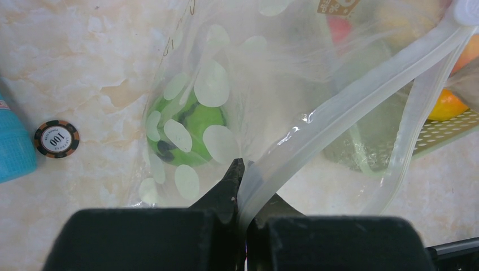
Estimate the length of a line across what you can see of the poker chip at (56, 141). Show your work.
Actual size ≈ 4.0 cm
Opposite edges: (56, 120), (56, 158)
Size in the image = 158 - 120 = 38 px
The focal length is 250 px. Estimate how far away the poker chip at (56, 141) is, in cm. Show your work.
Distance = focal length · actual size / size in the image = 250 · 4.0 / 38 = 26.3 cm
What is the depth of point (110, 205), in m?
0.27
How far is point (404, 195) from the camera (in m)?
0.38
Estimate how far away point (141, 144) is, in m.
0.28
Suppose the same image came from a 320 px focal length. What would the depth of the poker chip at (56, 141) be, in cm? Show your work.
Distance = focal length · actual size / size in the image = 320 · 4.0 / 38 = 33.7 cm
